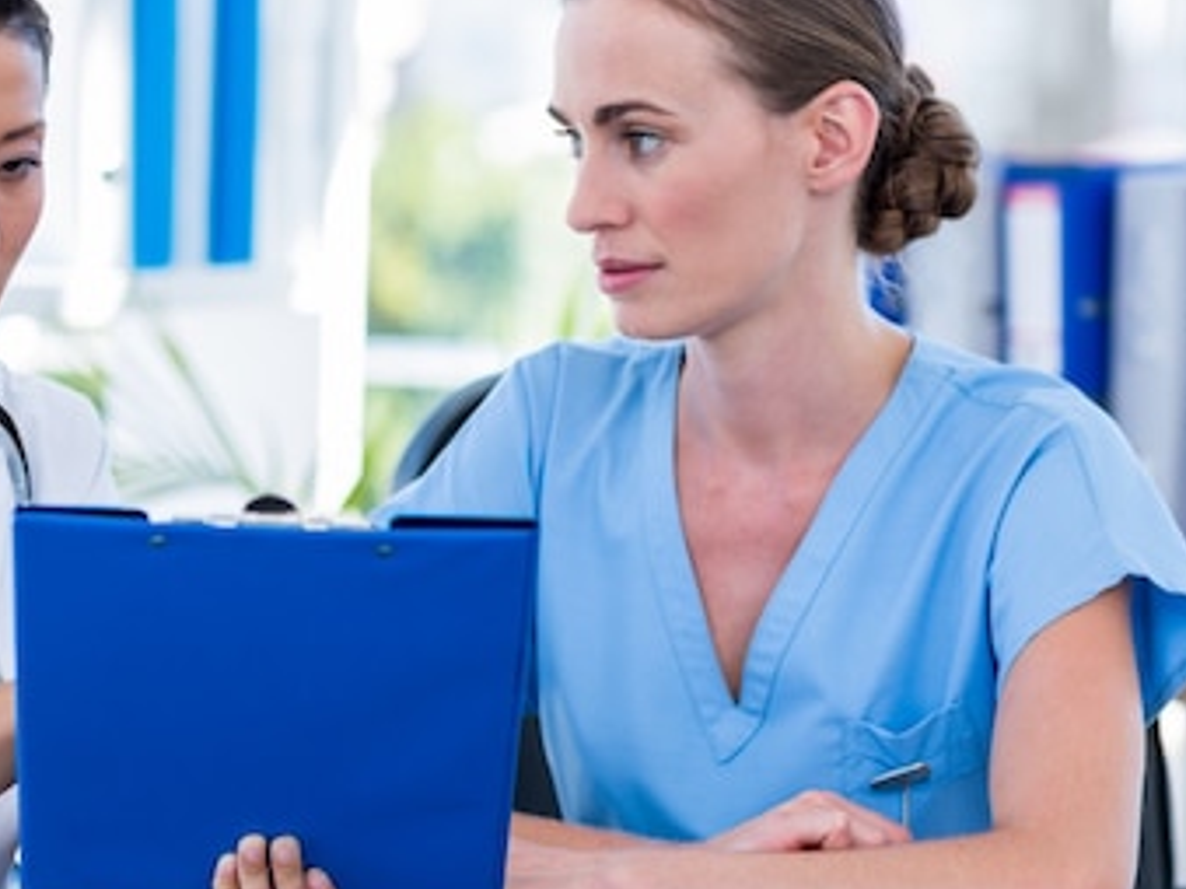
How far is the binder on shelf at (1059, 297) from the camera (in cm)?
324.8
